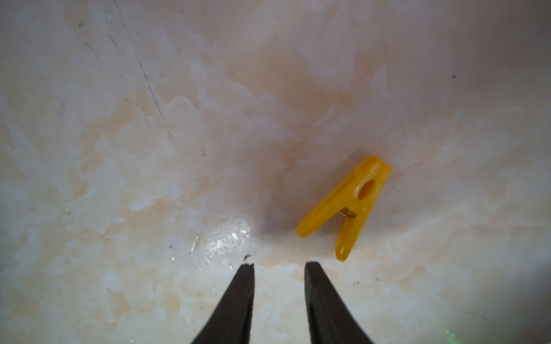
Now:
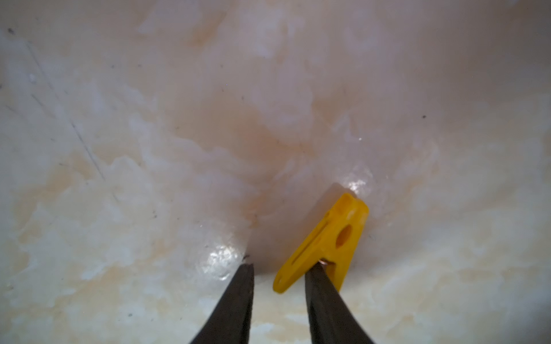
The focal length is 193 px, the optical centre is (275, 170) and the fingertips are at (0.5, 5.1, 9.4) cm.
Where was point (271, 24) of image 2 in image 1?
out of view
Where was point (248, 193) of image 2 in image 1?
[288, 138]
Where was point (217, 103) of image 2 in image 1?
[270, 51]
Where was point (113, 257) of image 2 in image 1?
[162, 191]
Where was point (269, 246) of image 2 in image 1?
[302, 190]
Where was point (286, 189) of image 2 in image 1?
[323, 136]
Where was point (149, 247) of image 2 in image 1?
[195, 183]
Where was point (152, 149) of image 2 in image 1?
[208, 91]
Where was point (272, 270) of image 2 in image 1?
[302, 213]
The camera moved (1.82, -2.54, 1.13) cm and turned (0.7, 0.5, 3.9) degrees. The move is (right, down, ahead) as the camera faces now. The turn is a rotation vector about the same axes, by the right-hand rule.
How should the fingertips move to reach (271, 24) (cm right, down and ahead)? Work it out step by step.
In image 1: out of view, so can't triangulate
Depth ~ 7.8 cm
Right of the camera ~ -0.2 cm
Down from the camera ~ -5.5 cm
From the fingertips = (right, down, depth) - fingertips = (-0.2, -5.5, 7.8) - (0.5, 5.1, 9.4) = (-0.7, -10.6, -1.6) cm
Between the fingers? no
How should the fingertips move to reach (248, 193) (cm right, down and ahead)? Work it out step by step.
In image 1: (288, 138)
Lens distortion: small
Without the rotation = (288, 138) rotated by (-0.7, -0.5, -3.9) degrees = (284, 140)
Disparity in y = 140 - 193 = -53 px
Pixels from centre = 140 - 170 = -30 px
Depth = (focal length * move down - pixels from centre * move ahead) / disparity = (193 * (-2.54) - (-30) * 1.13) / (-53) = (-490.22 - (-33.9)) / (-53) = -456.32 / (-53) = 8.6 cm
Right of the camera = (x - centre x) * depth / focal length = (248 - 275) * 8.6 / 193 = -1.2 cm
Down from the camera = (y - centre y) * depth / focal length = (193 - 170) * 8.6 / 193 = 1.0 cm
From the fingertips = (right, down, depth) - fingertips = (-1.2, 1.0, 8.6) - (0.5, 5.1, 9.4) = (-1.7, -4.1, -0.8) cm
Between the fingers? no
